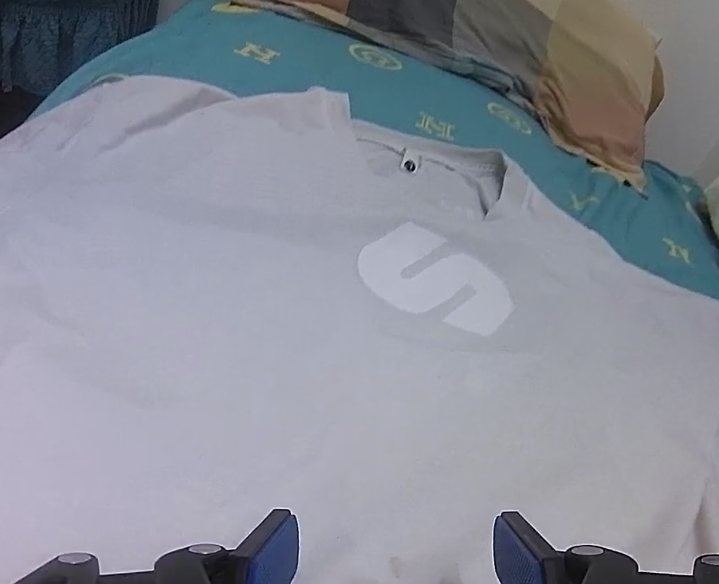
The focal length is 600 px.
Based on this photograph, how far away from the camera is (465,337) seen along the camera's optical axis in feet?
1.084

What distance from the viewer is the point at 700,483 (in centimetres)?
29.7

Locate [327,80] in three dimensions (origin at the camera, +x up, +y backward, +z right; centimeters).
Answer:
(23.1, -61.9, -3.7)

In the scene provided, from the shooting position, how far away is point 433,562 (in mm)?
213

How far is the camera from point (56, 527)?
16.5cm

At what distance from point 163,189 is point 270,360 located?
5.42 inches

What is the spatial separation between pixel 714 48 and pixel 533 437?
4.095 feet

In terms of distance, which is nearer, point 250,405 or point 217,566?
point 217,566

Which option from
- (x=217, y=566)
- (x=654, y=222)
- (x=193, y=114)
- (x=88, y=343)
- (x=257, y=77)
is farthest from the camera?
(x=654, y=222)

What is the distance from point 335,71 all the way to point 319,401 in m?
0.494

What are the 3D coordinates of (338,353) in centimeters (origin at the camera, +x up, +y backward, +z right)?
(-3.0, -28.8, -1.0)

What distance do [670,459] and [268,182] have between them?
0.301 m

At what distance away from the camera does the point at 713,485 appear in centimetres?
29.9

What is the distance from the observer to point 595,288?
42.7 centimetres

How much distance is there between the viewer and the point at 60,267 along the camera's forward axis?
262 millimetres

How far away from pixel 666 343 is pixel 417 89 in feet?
1.468

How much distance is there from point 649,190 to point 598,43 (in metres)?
0.283

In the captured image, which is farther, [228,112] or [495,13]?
[495,13]

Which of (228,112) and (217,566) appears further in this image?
(228,112)

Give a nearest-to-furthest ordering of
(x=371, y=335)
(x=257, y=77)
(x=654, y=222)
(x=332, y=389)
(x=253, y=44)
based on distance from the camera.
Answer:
1. (x=332, y=389)
2. (x=371, y=335)
3. (x=257, y=77)
4. (x=253, y=44)
5. (x=654, y=222)

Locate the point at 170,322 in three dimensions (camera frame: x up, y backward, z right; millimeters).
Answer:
(-12, -263, -86)

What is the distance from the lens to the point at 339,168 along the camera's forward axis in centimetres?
43.0

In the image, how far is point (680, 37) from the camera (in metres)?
1.090
